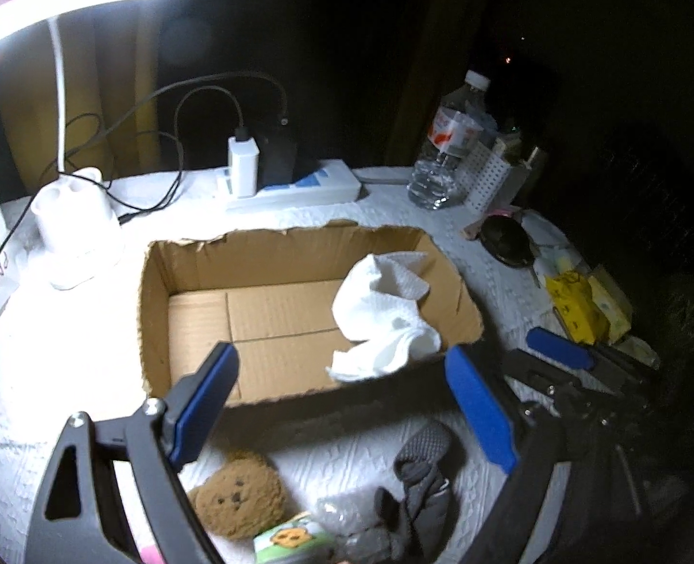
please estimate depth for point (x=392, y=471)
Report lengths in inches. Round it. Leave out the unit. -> 8
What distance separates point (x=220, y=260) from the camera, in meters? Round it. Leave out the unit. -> 0.23
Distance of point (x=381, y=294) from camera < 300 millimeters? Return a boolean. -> true
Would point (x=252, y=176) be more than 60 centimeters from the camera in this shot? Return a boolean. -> false
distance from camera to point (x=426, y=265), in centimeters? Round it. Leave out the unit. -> 30
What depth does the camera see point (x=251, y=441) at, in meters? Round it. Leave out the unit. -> 0.19
